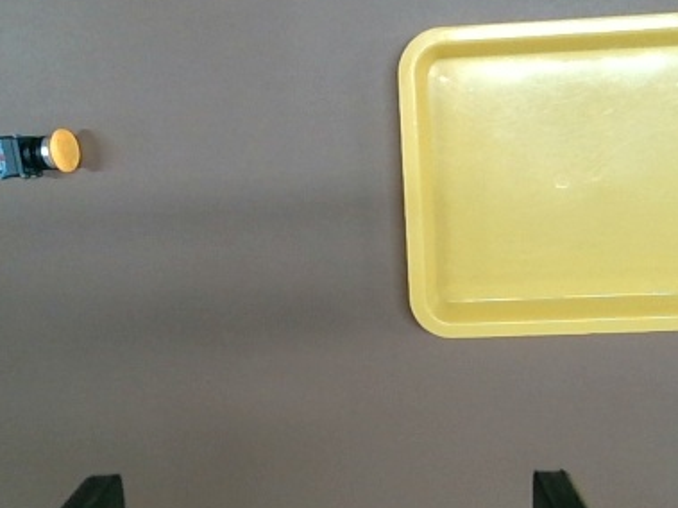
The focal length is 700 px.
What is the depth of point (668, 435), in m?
0.64
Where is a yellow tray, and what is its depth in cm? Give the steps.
Position in the image: (609, 169)
Endpoints: (606, 18), (619, 331)
Size in the image = √((619 - 606)² + (331 - 18)²) = 313 px
Actual size ≈ 26.2 cm
Depth = focal length · actual size / size in the image = 700 · 26.2 / 313 = 58.6 cm
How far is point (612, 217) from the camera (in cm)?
60.6
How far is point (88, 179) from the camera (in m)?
0.63
